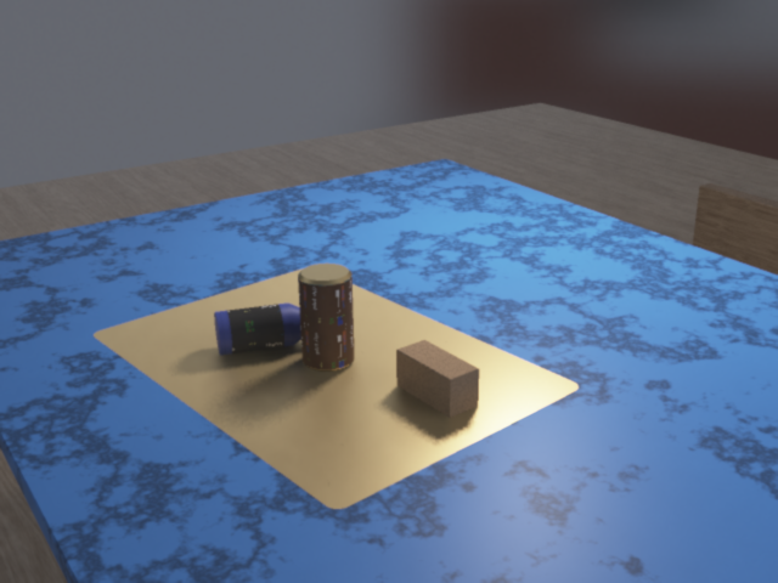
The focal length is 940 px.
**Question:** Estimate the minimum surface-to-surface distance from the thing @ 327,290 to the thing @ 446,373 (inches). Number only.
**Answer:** 3

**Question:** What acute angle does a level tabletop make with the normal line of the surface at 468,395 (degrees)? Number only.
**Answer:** 0

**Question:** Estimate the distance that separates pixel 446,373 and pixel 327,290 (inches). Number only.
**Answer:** 7

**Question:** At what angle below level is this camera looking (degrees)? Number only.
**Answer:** 23

